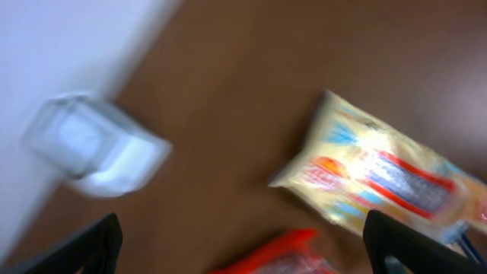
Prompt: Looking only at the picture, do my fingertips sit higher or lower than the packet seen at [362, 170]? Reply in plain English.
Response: The fingertips are lower in the picture.

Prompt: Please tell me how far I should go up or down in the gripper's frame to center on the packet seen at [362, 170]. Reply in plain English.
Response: Move 70 mm down.

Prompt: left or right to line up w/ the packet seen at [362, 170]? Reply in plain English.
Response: Right for the packet seen at [362, 170].

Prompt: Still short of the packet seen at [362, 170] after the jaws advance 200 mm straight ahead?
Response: no

